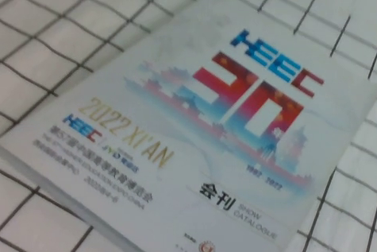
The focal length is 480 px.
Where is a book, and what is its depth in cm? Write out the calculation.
Position in the image: (210, 145)
Endpoints: (95, 72), (311, 209)
Span in pixels = √((311 - 95)² + (209 - 72)²) = 256 px
Physical span ≈ 21.4 cm
Depth = focal length · physical span / span in pixels = 480 · 21.4 / 256 = 40.1 cm
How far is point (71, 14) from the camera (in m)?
0.47
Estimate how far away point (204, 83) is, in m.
0.44
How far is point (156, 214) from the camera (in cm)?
34.5
